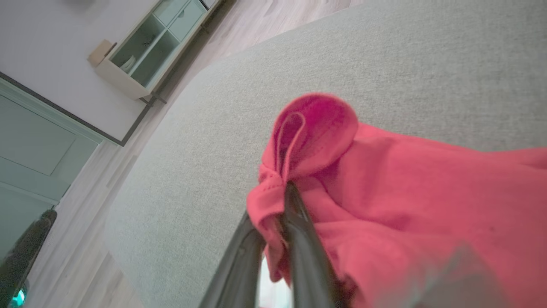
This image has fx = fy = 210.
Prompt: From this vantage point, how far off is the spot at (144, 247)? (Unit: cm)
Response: roughly 29.3 centimetres

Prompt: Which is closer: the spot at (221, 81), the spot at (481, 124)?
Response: the spot at (481, 124)

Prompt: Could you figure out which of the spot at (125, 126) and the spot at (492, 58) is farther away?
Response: the spot at (125, 126)

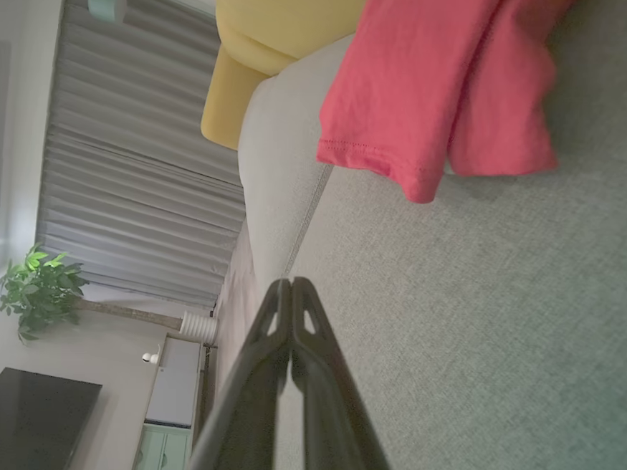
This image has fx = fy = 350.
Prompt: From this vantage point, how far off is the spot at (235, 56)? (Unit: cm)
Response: roughly 220.8 centimetres

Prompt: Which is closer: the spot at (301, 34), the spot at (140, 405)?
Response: the spot at (301, 34)

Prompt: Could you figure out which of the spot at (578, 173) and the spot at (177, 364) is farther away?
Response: the spot at (177, 364)

